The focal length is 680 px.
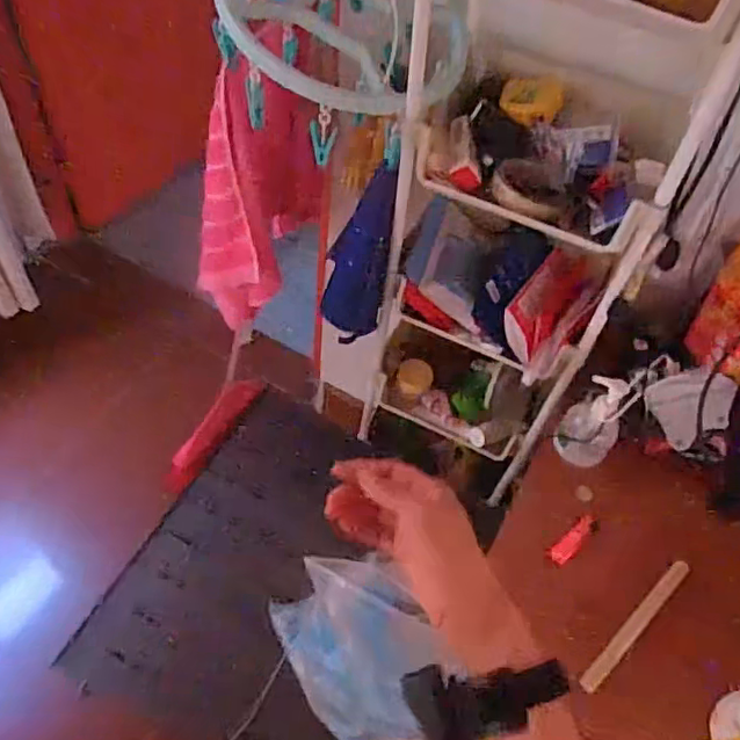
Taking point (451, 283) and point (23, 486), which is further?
point (23, 486)

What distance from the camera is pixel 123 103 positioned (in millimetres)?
2009

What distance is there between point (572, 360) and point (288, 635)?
20.75 inches

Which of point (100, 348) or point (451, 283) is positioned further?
point (100, 348)

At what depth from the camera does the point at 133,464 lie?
2195 millimetres

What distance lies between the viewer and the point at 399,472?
0.535m

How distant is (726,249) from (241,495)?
78.6cm

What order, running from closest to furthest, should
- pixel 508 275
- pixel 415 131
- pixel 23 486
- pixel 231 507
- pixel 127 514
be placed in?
pixel 415 131
pixel 508 275
pixel 231 507
pixel 23 486
pixel 127 514

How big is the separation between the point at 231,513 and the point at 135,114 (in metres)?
1.463

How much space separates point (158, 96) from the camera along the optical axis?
2.033 metres

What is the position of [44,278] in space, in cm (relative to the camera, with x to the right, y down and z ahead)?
(-96.6, -27.0, 200.5)

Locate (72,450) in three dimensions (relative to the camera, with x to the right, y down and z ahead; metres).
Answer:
(-0.908, 0.246, 2.056)

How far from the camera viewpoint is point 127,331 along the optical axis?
7.236 ft

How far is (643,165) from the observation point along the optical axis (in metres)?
0.771

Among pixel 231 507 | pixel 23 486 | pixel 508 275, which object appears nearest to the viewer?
pixel 508 275

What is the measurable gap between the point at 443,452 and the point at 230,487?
0.449m

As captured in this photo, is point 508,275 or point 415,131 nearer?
point 415,131

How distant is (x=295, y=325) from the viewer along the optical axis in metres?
1.741

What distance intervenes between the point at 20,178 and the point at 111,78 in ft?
1.337

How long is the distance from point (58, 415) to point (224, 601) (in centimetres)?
122.0

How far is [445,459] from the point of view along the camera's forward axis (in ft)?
4.401

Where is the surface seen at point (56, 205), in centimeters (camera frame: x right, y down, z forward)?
(-94.1, -49.2, 202.7)

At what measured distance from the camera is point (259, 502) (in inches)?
43.87
